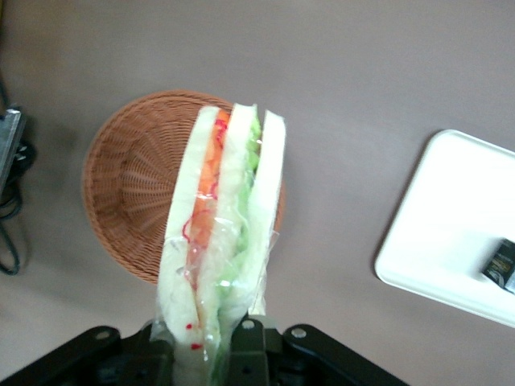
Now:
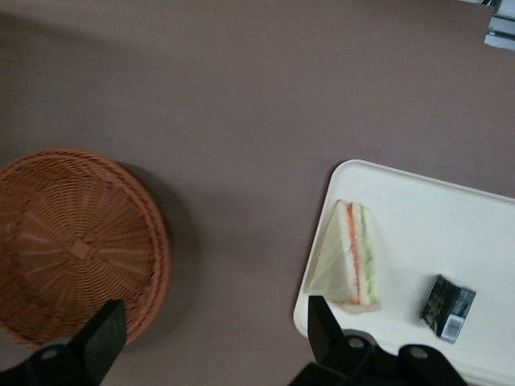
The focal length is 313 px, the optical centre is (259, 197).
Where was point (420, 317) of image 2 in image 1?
[482, 272]
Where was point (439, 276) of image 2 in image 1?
[506, 240]
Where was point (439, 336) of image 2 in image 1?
[505, 289]
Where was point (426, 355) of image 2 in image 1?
on the gripper
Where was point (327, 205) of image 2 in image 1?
[418, 169]
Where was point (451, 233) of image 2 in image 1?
out of view
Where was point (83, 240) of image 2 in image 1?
hidden
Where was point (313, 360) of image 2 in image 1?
[384, 303]
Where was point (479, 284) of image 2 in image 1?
out of view
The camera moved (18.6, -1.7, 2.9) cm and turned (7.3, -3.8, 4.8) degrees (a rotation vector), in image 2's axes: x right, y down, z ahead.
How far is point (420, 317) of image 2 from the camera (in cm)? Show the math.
In image 1: (482, 272)
Lens distortion: small
Without the rotation = (482, 272) rotated by (-7.3, 3.8, -4.8) degrees = (532, 299)
Shift in x = 532 − 420 = 112 px
Pixels from centre = 532 − 259 = 273 px
Depth = (focal length × move right − pixels from centre × move ahead) / shift = (313 × 18.6 − 273 × 2.9) / 112 = (5821.8 − 791.7) / 112 = 5030.1 / 112 = 44.9 cm
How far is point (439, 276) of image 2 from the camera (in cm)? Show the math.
In image 1: (506, 240)
Lens distortion: small
Without the rotation = (506, 240) rotated by (-7.3, 3.8, -4.8) degrees = (553, 262)
Shift in x = 553 − 439 = 114 px
Pixels from centre = 553 − 259 = 294 px
Depth = (focal length × move right − pixels from centre × move ahead) / shift = (313 × 18.6 − 294 × 2.9) / 114 = (5821.8 − 852.6) / 114 = 4969.2 / 114 = 43.6 cm
